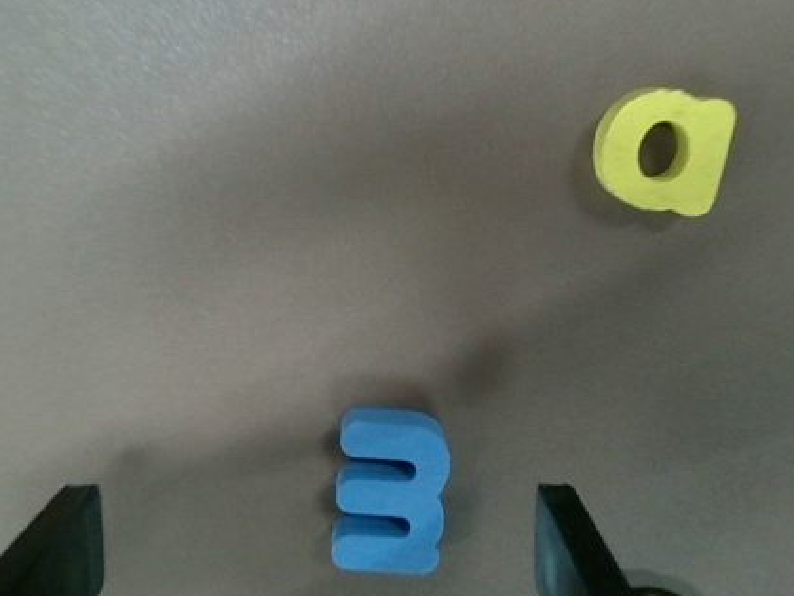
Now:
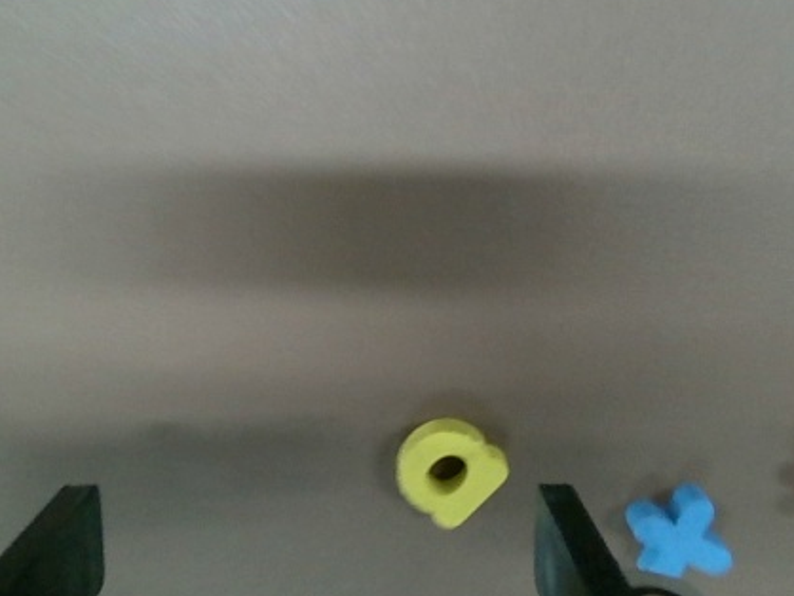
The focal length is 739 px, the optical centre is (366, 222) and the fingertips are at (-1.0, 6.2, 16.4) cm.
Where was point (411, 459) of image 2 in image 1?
[610, 156]
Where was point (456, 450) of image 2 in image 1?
[658, 115]
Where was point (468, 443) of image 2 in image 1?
[666, 98]
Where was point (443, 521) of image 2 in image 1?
[691, 208]
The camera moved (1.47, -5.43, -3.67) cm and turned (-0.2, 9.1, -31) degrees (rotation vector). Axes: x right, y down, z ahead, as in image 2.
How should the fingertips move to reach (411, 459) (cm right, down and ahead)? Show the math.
Same point in image 1: (610, 156)
Lens distortion: small
Corrected for the turn = (610, 156) rotated by (0.2, -9.1, 31) degrees = (490, 256)
Shift in y = 256 - 459 = -203 px
Pixels from centre = 256 - 222 = 34 px
Depth = (focal length × move down - pixels from centre × move ahead) / shift = (739 × (-5.43) - 34 × (-3.67)) / (-203) = (-4012.77 - (-124.78)) / (-203) = -3887.99 / (-203) = 19.2 cm
Right of the camera = (x - centre x) × depth / focal length = (411 - 366) × 19.2 / 739 = 1.2 cm
Down from the camera = (y - centre y) × depth / focal length = (459 - 222) × 19.2 / 739 = 6.2 cm
Offset = (right, down, depth) - fingertips = (1.2, 6.2, 19.2) - (-1.0, 6.2, 16.4) = (2.2, 0.0, 2.8) cm
Between the fingers? no
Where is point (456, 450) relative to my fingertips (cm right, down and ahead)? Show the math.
Same point in image 1: (658, 115)
Lens distortion: small
Corrected for the turn = (658, 115) rotated by (0.2, -9.1, 31) degrees = (547, 245)
Shift in y = 245 - 450 = -205 px
Pixels from centre = 245 - 222 = 23 px
Depth = (focal length × move down - pixels from centre × move ahead) / shift = (739 × (-5.43) - 23 × (-3.67)) / (-205) = (-4012.77 - (-84.41)) / (-205) = -3928.36 / (-205) = 19.2 cm
Right of the camera = (x - centre x) × depth / focal length = (456 - 366) × 19.2 / 739 = 2.3 cm
Down from the camera = (y - centre y) × depth / focal length = (450 - 222) × 19.2 / 739 = 5.9 cm
Offset = (right, down, depth) - fingertips = (2.3, 5.9, 19.2) - (-1.0, 6.2, 16.4) = (3.3, -0.3, 2.8) cm
Between the fingers? no
